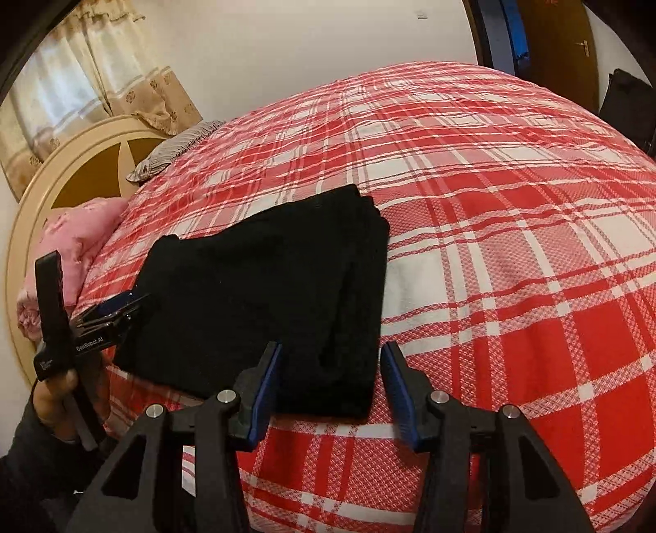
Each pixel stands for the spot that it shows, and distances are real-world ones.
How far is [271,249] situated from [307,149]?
1.010 ft

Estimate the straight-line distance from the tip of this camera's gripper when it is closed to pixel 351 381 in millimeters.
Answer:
23

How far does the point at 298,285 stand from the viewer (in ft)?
0.506

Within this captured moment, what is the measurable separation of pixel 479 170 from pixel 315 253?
177 millimetres

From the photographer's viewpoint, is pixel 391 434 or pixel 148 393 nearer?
pixel 391 434

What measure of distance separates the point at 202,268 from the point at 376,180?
0.623 ft

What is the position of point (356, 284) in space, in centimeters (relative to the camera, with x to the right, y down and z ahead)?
(1.5, 0.2, 14.3)

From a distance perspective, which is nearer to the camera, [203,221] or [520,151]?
[520,151]

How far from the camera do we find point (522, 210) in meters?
0.132

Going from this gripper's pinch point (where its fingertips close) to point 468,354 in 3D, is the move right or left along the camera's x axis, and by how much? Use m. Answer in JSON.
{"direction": "right", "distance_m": 0.059}

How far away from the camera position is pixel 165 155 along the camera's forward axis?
0.984 m

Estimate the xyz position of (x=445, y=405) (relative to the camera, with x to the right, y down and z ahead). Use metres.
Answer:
(0.037, 0.040, 0.068)

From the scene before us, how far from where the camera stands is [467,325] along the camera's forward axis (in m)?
0.105

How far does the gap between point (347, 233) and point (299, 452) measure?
0.135 meters

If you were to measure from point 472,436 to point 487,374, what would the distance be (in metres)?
0.033

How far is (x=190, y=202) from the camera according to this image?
436 millimetres

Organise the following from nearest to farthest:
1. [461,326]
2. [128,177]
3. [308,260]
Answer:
[461,326], [308,260], [128,177]

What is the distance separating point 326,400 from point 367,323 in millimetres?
45

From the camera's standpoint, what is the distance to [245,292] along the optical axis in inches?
6.68

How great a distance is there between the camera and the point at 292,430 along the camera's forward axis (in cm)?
11.5

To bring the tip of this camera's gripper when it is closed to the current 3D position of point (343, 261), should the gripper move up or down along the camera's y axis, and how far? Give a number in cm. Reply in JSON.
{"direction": "up", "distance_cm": 4.9}

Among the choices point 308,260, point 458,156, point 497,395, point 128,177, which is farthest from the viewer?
point 128,177

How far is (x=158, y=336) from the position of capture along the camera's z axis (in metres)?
0.187

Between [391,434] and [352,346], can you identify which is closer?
[391,434]

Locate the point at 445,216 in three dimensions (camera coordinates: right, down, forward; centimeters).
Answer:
(8.2, -4.7, 16.2)

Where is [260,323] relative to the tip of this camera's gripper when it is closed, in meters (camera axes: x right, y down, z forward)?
(-0.044, -0.011, 0.021)

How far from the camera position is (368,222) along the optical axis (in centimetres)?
16.9
